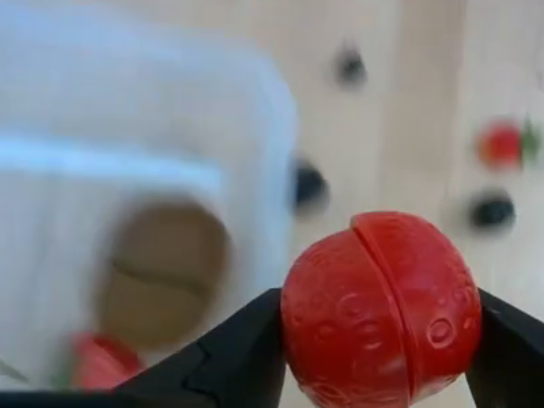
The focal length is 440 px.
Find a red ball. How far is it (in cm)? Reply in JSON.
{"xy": [382, 317], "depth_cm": 8.0}
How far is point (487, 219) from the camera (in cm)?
26.8
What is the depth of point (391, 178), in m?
0.26
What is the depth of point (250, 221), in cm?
23.1
